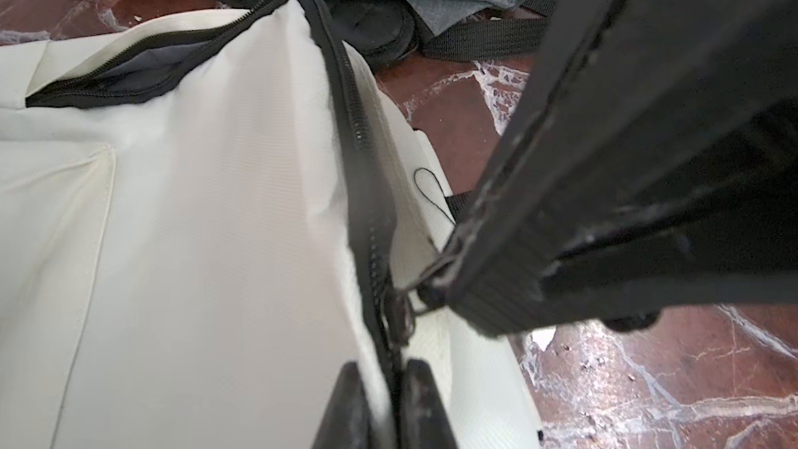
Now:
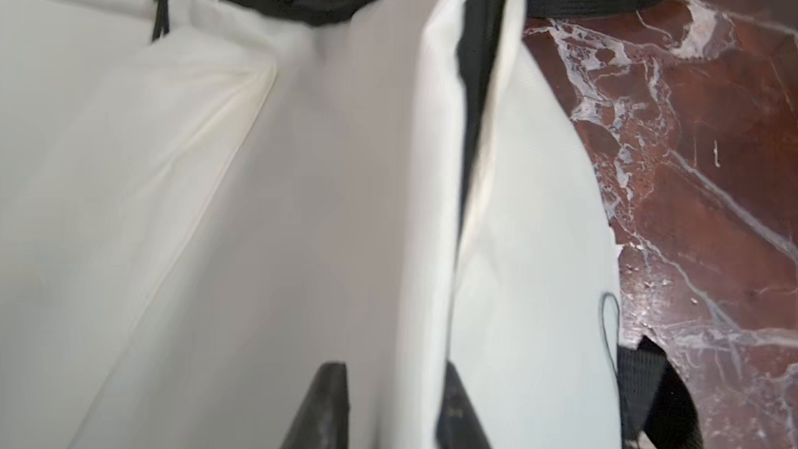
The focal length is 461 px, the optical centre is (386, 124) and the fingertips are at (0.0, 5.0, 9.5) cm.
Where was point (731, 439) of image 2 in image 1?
out of view
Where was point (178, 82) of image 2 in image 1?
[10, 196]
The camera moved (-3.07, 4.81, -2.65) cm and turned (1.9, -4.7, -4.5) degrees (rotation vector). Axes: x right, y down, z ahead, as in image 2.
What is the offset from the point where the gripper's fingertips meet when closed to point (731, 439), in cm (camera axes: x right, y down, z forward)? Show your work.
Same point in image 1: out of view, so can't triangulate
Depth ≈ 20.9 cm
Right of the camera ≈ 15.7 cm
Down from the camera ≈ 13.4 cm
From the fingertips = (right, down, depth) − fingertips = (15.7, 13.4, 20.9) − (0.0, 5.0, 9.5) = (15.7, 8.4, 11.4) cm
If I closed now, would that point be between the fingertips? no
